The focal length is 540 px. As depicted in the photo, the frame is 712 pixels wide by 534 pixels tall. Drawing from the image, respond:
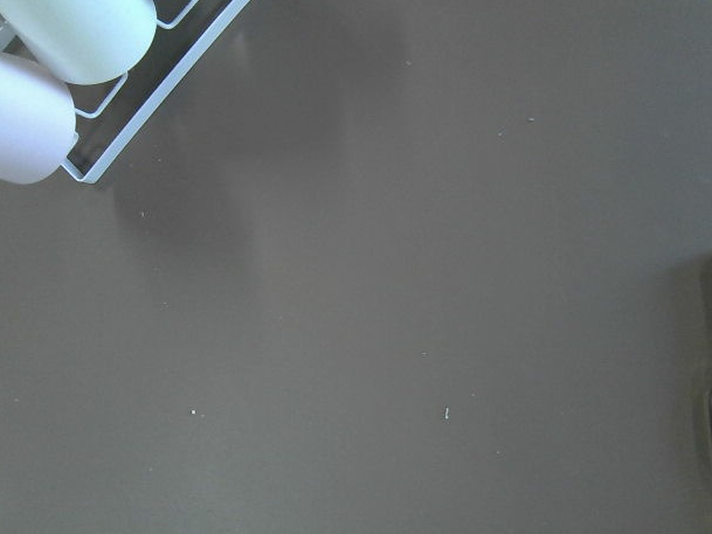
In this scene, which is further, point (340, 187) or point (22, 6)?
point (340, 187)

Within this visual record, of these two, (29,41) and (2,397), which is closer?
(29,41)

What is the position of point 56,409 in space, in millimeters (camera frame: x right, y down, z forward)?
(-232, 111, 421)

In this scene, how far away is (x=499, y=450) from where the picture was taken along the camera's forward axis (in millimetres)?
365

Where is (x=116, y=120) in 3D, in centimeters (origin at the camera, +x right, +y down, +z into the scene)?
(-17.7, -10.8, 40.3)

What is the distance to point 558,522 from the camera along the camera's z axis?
360 mm

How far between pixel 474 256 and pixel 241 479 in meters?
0.23

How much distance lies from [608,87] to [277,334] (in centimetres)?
27.6

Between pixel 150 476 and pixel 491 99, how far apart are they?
36.6cm

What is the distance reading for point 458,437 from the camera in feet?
1.21

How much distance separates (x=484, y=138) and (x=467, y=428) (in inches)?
7.69

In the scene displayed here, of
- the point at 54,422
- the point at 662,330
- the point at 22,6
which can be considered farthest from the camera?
the point at 54,422

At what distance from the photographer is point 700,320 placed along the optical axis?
0.34 m

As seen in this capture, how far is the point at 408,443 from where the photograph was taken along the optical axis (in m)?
0.38

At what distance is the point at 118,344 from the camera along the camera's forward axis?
410 millimetres

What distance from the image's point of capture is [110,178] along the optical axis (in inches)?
16.01

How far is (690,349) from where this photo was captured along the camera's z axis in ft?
1.13

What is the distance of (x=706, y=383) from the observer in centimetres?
34.3

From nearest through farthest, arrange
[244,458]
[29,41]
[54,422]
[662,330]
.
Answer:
[29,41], [662,330], [244,458], [54,422]

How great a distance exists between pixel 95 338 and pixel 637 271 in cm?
38.7

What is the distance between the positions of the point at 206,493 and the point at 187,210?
0.686 ft

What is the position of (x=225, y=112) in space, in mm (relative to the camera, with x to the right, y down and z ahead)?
(-94, -111, 390)
